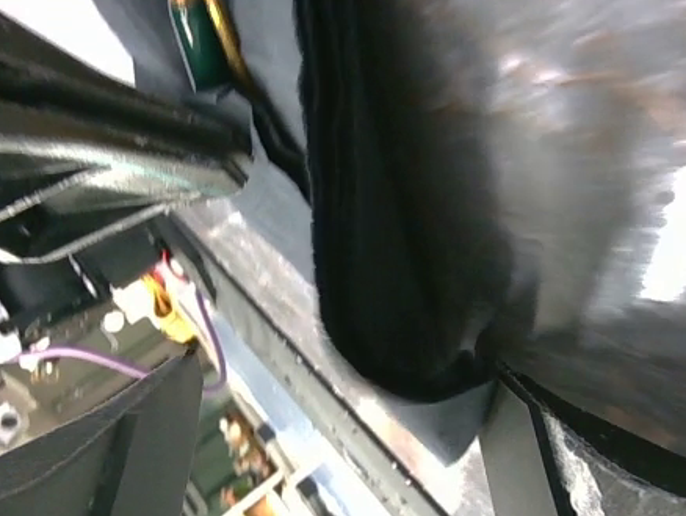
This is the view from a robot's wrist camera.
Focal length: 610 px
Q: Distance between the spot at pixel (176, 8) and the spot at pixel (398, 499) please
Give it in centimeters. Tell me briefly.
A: The distance from the spot at pixel (176, 8) to the spot at pixel (398, 499) is 30.5 centimeters.
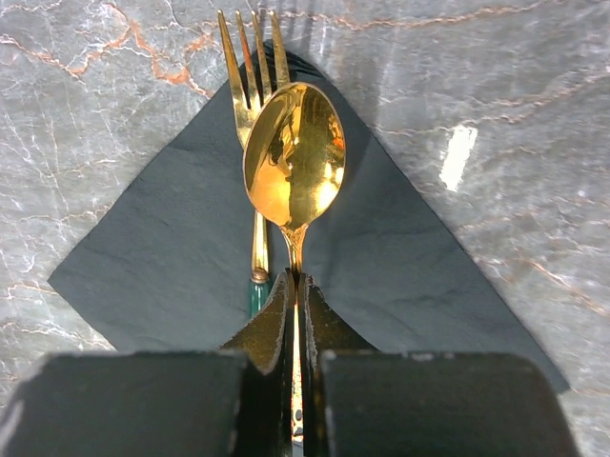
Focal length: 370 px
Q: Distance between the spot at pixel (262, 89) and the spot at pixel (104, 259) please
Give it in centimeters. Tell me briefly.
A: The distance from the spot at pixel (262, 89) to the spot at pixel (104, 259) is 13.0 centimeters.
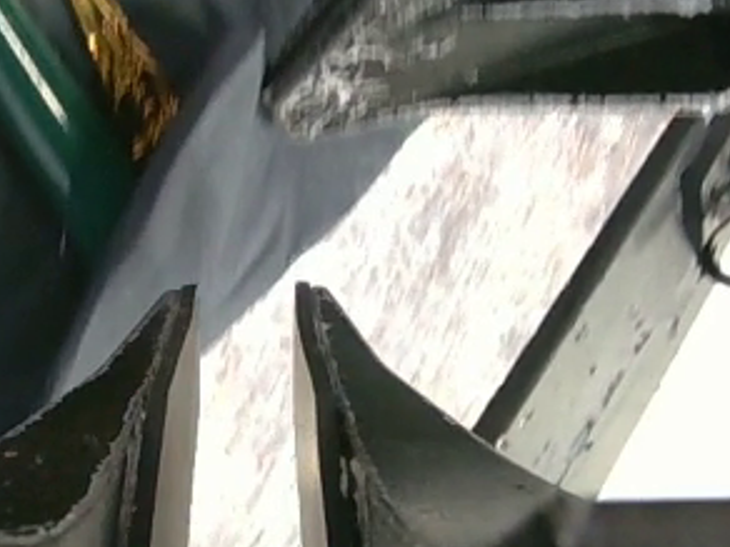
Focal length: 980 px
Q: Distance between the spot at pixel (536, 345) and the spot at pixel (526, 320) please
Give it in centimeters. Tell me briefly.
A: The distance from the spot at pixel (536, 345) to the spot at pixel (526, 320) is 2.3 centimeters.
